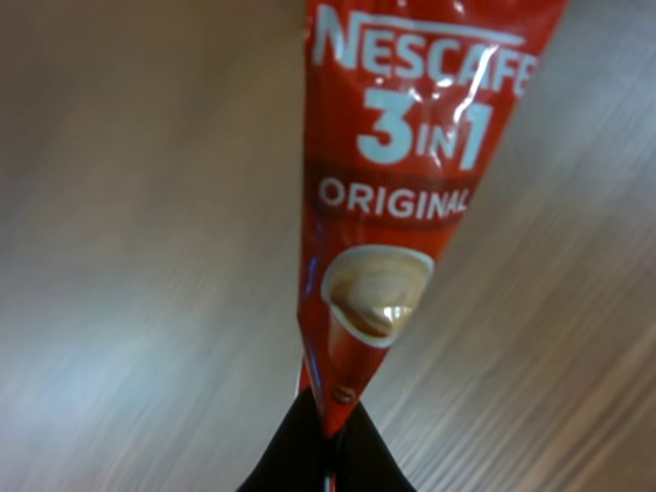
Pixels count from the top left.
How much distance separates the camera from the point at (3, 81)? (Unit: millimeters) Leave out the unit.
188

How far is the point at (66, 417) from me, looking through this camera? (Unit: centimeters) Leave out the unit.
23.9

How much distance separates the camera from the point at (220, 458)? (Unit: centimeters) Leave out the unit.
25.6

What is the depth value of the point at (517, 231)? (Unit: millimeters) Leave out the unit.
229

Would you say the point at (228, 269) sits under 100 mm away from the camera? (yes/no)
No

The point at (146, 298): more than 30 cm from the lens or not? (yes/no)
No

